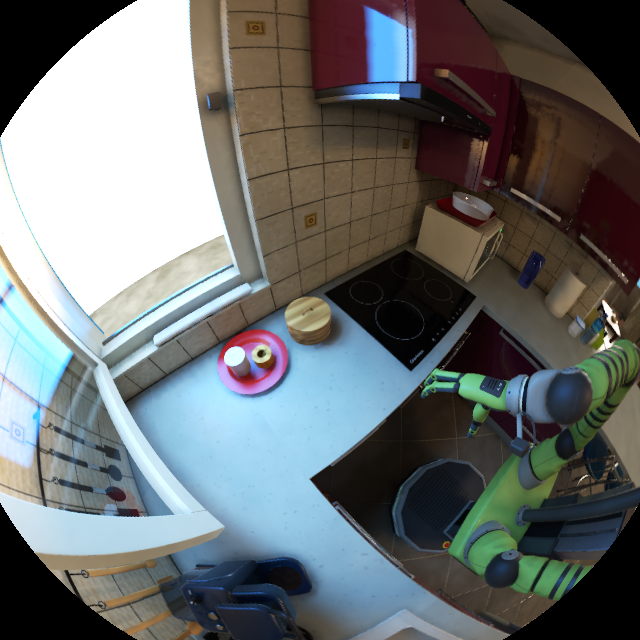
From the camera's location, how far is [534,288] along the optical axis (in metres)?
1.006

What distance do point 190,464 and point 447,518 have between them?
1343mm

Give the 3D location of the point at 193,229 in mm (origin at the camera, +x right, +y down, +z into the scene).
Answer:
(-2019, -1444, 2945)

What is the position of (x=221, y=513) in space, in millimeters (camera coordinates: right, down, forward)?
(-290, 570, 431)

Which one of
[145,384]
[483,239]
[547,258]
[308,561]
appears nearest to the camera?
[308,561]

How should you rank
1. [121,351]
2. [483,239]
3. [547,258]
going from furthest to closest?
1. [547,258]
2. [483,239]
3. [121,351]

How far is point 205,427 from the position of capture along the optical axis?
2.004 ft

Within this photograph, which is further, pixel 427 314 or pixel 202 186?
pixel 202 186

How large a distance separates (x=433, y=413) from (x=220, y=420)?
148.4cm

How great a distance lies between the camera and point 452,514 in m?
0.759

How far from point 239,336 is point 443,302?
0.909 m

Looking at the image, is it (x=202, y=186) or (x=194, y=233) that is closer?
(x=202, y=186)

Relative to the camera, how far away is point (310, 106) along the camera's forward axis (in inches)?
17.27

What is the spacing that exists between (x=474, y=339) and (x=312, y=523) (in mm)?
1268

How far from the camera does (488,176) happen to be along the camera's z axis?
26.89 inches

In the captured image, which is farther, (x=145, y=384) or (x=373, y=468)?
(x=373, y=468)

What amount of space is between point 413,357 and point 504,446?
1506 millimetres

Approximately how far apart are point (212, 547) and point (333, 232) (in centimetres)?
120.0

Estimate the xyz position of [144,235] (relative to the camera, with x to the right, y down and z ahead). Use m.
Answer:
(-2.634, -1.268, 2.431)

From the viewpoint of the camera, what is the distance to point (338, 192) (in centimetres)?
72.9

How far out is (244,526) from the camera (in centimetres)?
41.2

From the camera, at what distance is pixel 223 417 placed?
2.092ft

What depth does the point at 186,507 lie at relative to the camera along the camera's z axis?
0.263 m
